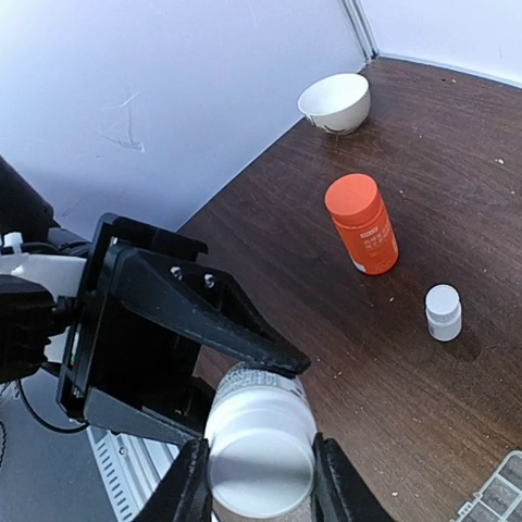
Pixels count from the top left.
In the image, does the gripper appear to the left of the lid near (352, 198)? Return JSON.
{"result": true}
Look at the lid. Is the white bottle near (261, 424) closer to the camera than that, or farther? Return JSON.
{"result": "closer"}
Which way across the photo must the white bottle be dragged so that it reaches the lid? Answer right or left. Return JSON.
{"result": "right"}
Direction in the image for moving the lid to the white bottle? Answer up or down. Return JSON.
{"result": "down"}
